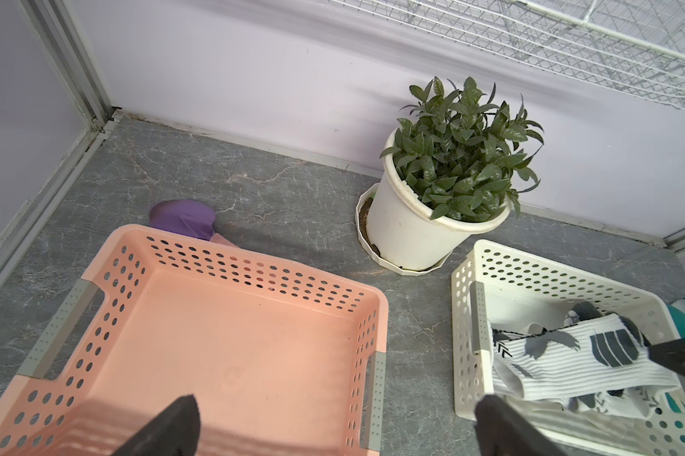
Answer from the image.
What's the fingertip-to-target distance if the target is the plant pot seen at (414, 241)?
(1) 971 mm (2) 167 mm (3) 300 mm (4) 540 mm
Answer: 3
Along the gripper's pointing direction, would the pink basket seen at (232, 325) lie beyond a 400 mm advance?
(1) No (2) Yes
Answer: 1
For the pink basket, what's the left/right correction for the gripper?
(1) 120 mm to the right (2) 120 mm to the left
Answer: 2
